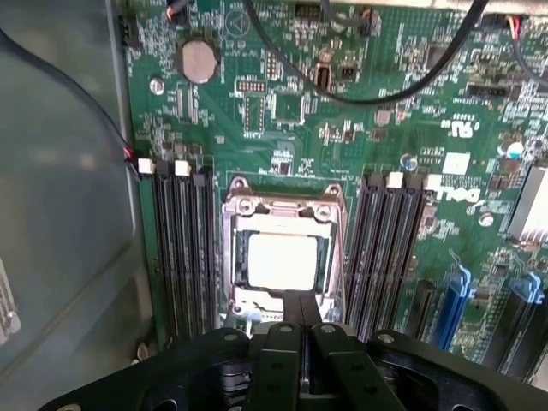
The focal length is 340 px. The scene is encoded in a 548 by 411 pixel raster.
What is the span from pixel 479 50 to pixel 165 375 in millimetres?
197

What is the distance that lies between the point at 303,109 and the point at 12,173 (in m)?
0.14

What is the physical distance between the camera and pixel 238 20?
0.17m

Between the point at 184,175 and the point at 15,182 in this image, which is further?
the point at 184,175

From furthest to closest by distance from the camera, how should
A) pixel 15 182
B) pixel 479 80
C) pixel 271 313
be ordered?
1. pixel 271 313
2. pixel 479 80
3. pixel 15 182

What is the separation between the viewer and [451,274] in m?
0.22

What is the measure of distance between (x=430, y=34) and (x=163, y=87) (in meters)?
0.14

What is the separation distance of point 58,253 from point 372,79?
172mm

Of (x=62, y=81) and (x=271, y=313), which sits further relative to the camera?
(x=271, y=313)

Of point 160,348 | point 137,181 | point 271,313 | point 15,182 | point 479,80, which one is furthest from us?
point 160,348

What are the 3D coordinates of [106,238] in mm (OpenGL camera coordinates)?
(-91, -16, -183)

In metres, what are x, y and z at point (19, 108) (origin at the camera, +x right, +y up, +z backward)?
(-0.089, 0.036, -0.117)

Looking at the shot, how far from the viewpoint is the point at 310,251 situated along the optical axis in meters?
0.21

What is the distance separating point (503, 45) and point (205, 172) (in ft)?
0.55

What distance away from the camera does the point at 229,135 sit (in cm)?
19.4

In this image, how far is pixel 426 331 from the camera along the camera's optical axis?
0.791ft

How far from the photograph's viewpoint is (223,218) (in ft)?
0.70

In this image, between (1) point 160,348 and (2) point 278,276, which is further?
(1) point 160,348

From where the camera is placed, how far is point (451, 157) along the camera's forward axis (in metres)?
0.19

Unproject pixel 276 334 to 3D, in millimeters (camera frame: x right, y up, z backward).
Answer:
(1, -39, -104)

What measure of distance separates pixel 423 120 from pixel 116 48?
16.8cm

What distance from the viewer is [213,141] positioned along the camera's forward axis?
0.20 m

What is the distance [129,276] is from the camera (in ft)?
0.71
